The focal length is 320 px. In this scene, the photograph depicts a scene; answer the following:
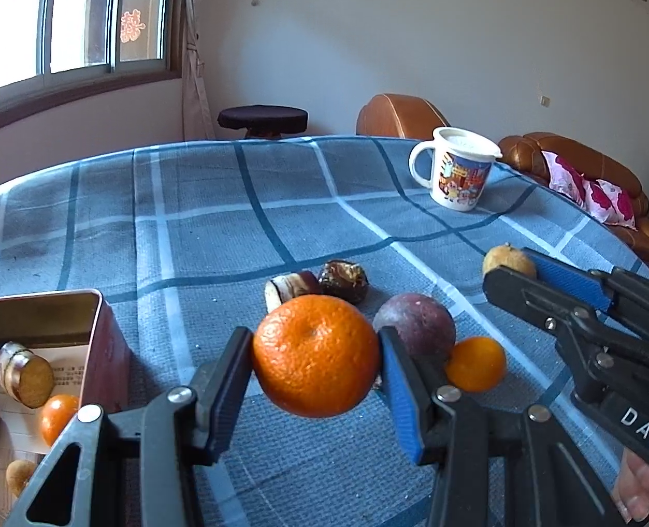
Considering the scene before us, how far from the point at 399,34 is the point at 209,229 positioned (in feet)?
7.841

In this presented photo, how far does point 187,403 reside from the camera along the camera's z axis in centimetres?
7.2

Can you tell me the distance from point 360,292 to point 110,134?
5.495ft

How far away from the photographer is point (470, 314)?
0.756 feet

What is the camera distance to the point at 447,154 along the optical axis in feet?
1.224

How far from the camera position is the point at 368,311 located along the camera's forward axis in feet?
0.765

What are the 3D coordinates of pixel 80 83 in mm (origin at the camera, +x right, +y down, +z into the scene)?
(-1118, -822, 946)

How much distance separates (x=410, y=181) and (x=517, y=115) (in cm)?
253.9

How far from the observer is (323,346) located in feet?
0.330

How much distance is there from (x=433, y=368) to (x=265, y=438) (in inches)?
3.86

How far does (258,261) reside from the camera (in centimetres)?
26.9

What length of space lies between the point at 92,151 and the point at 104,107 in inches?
9.50

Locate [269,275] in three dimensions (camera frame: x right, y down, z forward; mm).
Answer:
(-45, 10, 255)

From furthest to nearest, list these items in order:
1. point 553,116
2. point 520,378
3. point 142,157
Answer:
1. point 553,116
2. point 142,157
3. point 520,378

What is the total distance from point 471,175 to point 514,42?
8.446 feet

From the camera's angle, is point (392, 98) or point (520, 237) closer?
point (520, 237)

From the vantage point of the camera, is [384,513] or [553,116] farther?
[553,116]

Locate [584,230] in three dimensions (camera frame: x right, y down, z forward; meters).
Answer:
(0.353, -0.041, 0.320)

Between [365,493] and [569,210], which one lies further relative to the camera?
[569,210]

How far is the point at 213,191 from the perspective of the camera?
0.326 m

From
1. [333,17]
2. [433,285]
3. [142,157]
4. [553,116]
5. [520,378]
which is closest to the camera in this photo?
[520,378]

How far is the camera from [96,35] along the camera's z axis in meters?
0.981

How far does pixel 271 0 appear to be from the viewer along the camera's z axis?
1733mm
